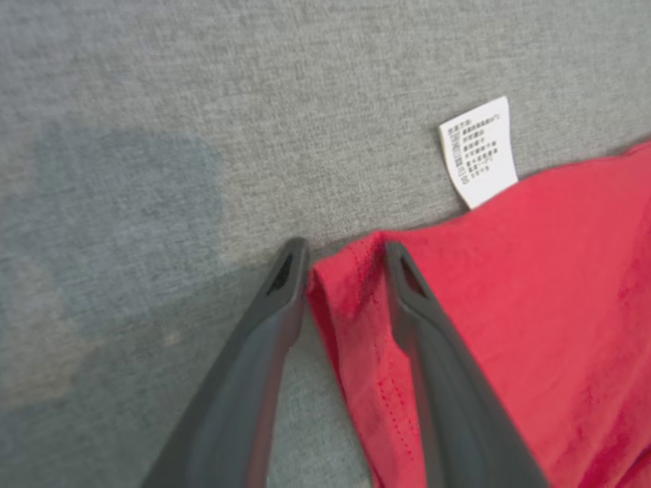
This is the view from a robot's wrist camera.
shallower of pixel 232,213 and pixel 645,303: pixel 232,213
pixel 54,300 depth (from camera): 7 cm
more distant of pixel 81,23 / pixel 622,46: pixel 622,46
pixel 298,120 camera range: 9 cm
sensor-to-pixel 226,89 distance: 8 cm
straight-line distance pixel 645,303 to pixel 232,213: 20 cm
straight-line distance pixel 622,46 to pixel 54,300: 22 cm
